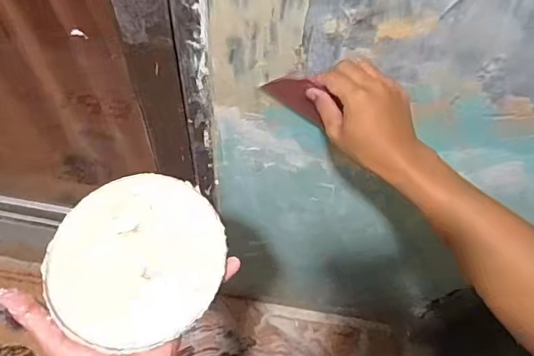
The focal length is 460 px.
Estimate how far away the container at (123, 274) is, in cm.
37.7
